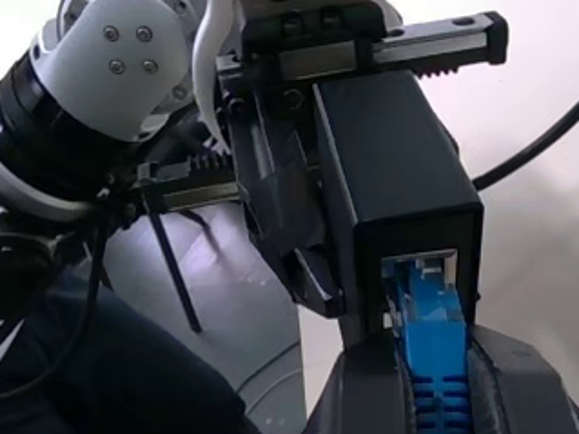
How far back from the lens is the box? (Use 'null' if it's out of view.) 10.9 cm
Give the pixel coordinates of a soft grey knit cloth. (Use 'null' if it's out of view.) null
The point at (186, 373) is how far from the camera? 82.0 cm
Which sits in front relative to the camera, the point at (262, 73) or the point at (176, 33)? the point at (262, 73)
